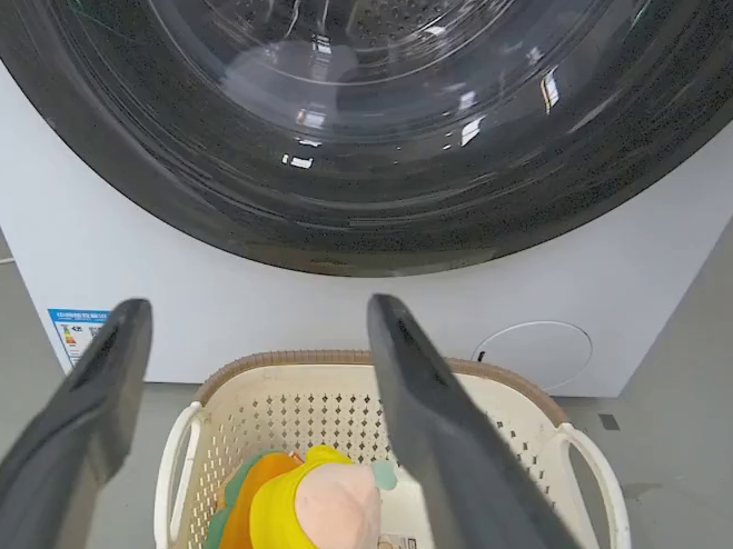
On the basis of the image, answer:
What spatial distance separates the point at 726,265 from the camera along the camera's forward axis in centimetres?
86.2

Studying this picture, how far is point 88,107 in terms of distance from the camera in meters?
0.331

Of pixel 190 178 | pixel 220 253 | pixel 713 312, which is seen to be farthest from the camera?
pixel 713 312

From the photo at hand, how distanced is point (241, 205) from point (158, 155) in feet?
0.223

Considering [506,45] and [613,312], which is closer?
[506,45]

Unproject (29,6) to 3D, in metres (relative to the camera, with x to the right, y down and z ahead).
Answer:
(-0.200, -0.162, 0.293)

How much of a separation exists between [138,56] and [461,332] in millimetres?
367

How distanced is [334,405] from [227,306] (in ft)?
0.439

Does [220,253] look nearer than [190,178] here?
No

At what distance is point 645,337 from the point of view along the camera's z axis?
1.819 feet

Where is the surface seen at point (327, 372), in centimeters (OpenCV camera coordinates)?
(-3.6, 8.6, 47.0)

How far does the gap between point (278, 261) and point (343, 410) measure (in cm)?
16.1

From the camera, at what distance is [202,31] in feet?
1.200

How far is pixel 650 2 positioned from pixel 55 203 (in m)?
0.437

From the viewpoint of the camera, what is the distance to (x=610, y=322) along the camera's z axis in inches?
21.19

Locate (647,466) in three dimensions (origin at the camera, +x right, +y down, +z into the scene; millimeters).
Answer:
(281, 196, 594)

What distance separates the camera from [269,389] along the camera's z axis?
1.532 ft

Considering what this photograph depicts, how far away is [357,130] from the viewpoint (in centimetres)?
40.7

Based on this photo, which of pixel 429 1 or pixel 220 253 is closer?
pixel 429 1

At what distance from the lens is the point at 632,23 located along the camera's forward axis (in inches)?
13.70

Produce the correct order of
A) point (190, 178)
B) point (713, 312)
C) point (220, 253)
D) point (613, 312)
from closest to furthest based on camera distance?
1. point (190, 178)
2. point (220, 253)
3. point (613, 312)
4. point (713, 312)

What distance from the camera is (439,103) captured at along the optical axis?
402 millimetres

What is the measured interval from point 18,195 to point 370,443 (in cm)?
37.9
